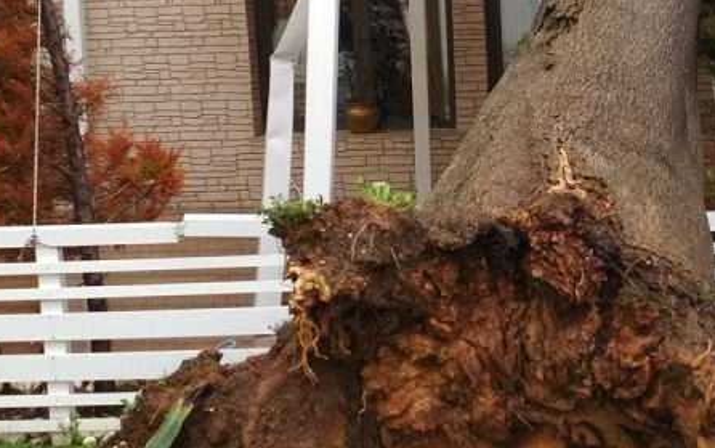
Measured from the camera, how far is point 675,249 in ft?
12.3

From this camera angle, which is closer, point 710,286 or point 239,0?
point 710,286

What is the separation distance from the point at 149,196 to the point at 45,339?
1006mm

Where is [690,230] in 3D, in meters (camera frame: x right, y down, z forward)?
(1.04, 0.02, 4.05)

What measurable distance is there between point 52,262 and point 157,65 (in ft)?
17.7

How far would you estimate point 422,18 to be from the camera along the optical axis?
30.3 feet

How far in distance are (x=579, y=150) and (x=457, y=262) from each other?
2.87ft

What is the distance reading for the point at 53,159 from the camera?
620 centimetres

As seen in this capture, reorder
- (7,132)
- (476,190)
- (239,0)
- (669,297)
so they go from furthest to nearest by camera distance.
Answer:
(239,0), (7,132), (476,190), (669,297)

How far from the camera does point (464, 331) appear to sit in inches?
127

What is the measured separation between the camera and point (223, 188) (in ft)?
35.7

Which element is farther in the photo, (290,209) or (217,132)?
(217,132)

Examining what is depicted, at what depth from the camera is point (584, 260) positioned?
9.93 feet

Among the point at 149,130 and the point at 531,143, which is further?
the point at 149,130

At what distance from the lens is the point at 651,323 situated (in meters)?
3.07

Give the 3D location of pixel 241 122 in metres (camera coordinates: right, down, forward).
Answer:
(-0.95, -0.83, 10.81)

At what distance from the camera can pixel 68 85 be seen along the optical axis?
20.0 feet

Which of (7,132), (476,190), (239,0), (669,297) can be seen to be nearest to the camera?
(669,297)

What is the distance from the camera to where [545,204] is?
311 cm

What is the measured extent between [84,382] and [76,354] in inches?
5.5

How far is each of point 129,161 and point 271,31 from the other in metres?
4.77

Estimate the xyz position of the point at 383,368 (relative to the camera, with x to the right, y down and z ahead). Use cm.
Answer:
(7, 36, 330)

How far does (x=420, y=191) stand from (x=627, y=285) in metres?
6.61
